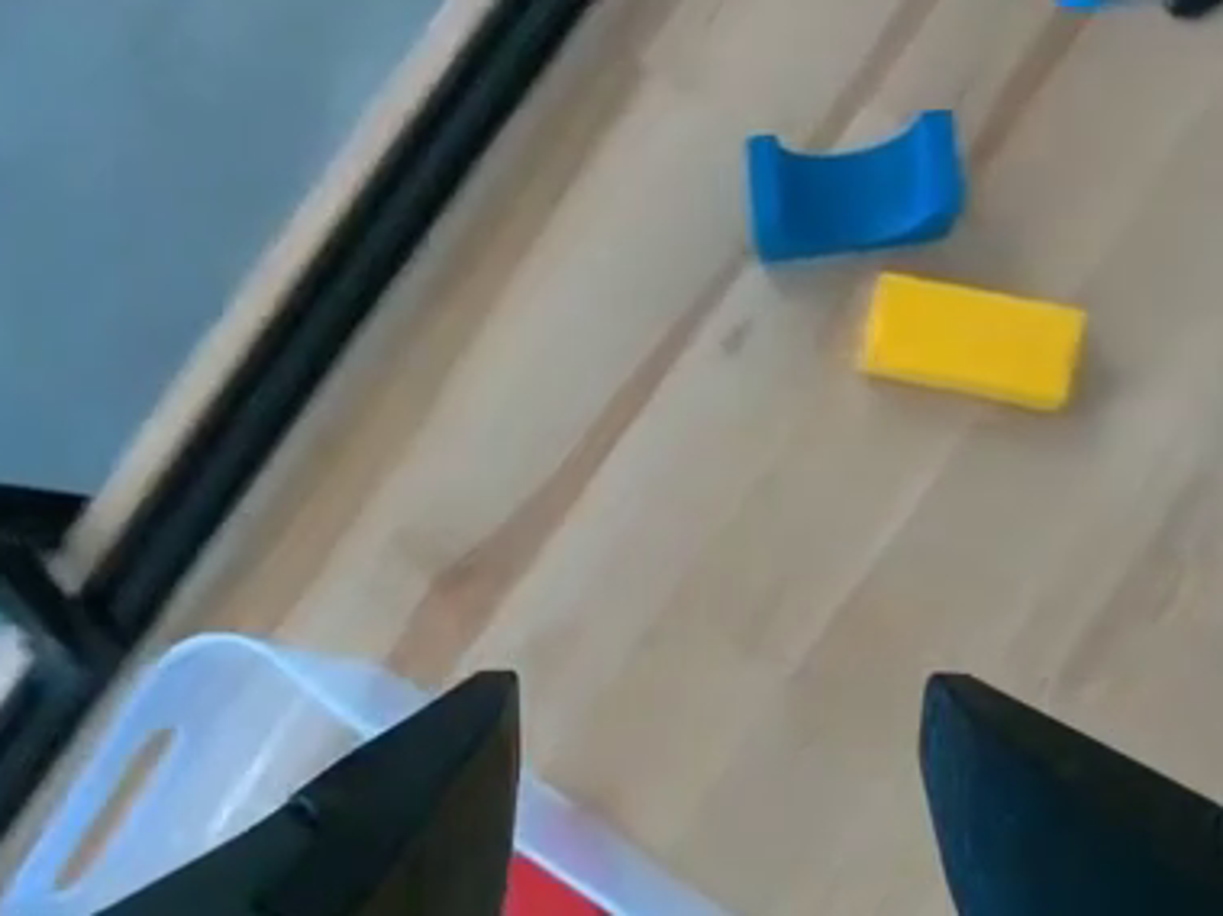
Hey, how wide's the yellow block at (963, 340)?
(1) 1.2 inches (2) 2.2 inches
1
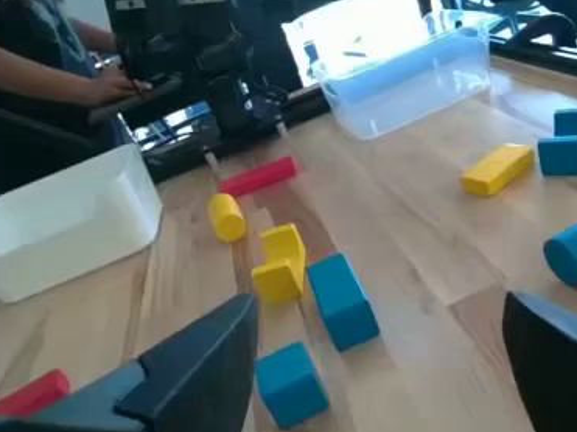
Hey, how wide's the blue cube at (291, 393)?
(1) 2.0 inches (2) 1.3 inches
2
